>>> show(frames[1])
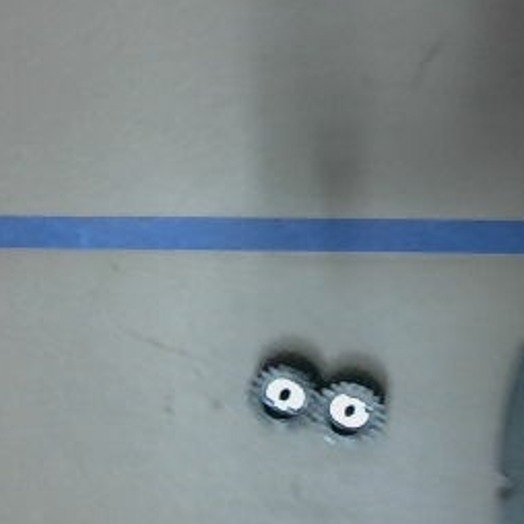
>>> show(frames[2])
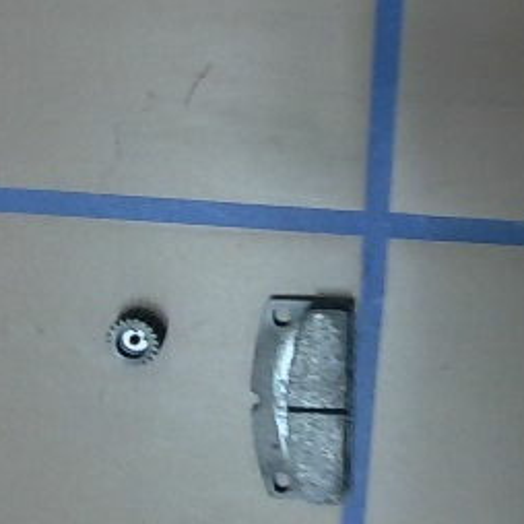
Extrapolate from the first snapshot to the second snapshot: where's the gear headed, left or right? left
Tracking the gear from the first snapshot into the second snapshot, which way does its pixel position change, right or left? left
